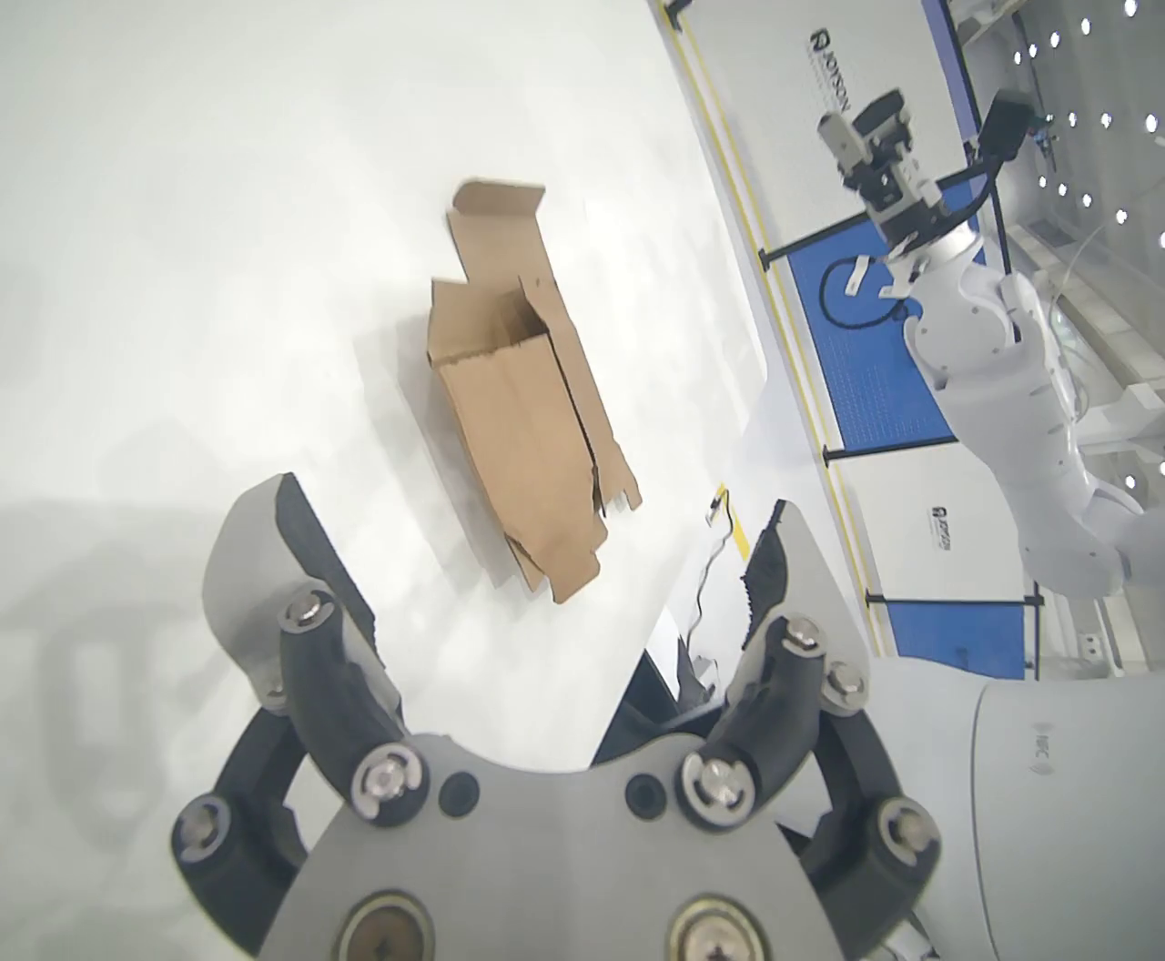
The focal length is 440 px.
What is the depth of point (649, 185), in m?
0.430
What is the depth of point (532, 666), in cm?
25.2
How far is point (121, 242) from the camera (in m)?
0.133
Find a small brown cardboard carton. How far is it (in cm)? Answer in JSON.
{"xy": [507, 359], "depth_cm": 21.5}
